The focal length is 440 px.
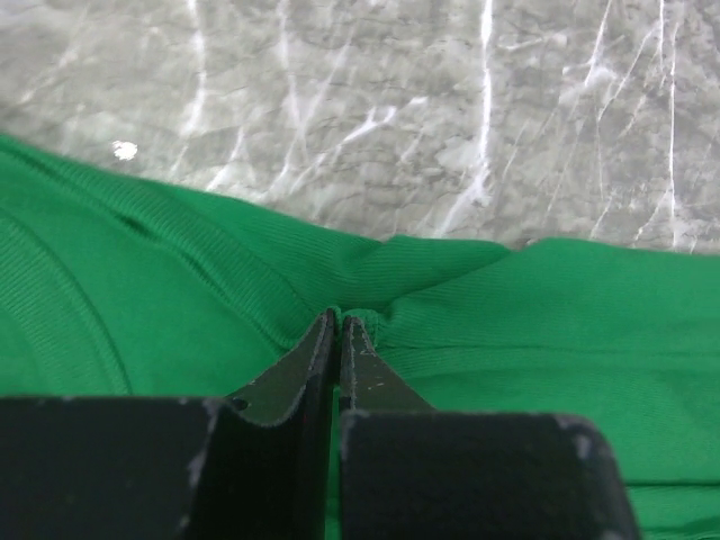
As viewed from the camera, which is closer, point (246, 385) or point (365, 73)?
point (246, 385)

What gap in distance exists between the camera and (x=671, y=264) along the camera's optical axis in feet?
0.722

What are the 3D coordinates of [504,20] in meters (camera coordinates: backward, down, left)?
(-0.199, -0.115, -0.067)

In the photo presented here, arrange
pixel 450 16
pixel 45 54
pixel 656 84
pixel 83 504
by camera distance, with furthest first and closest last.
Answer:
1. pixel 656 84
2. pixel 450 16
3. pixel 45 54
4. pixel 83 504

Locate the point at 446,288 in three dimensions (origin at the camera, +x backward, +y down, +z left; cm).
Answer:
(-19.2, 0.7, -3.8)

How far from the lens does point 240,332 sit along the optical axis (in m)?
0.173

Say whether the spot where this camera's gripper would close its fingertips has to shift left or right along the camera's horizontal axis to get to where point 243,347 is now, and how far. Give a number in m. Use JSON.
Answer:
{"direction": "left", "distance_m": 0.039}

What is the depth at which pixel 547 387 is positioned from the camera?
0.213 meters

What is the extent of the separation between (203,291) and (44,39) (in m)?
0.104

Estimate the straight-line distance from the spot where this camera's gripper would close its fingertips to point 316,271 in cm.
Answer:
3.7

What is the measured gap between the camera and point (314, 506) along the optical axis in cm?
7.5

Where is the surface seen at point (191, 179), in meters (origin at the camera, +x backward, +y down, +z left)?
(-0.168, -0.036, 0.064)

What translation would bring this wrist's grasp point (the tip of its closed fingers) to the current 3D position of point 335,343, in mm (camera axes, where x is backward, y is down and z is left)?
(34, 1, 0)

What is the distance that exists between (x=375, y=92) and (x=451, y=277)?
0.086m

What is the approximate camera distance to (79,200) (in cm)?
15.6

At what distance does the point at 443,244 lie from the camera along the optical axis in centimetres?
19.4

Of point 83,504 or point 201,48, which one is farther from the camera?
point 201,48

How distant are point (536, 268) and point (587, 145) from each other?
68 millimetres

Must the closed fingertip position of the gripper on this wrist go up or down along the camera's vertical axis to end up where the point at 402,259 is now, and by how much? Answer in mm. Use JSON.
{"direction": "up", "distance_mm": 23}

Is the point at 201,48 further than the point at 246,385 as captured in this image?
Yes

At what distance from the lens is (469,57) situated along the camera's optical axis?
7.69 inches

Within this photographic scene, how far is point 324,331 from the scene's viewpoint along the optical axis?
12.6 cm

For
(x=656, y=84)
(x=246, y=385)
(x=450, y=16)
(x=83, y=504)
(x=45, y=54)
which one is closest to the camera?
(x=83, y=504)

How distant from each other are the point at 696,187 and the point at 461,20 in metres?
0.155

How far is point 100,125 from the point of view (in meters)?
0.160

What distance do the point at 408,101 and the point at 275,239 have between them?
8.3 centimetres
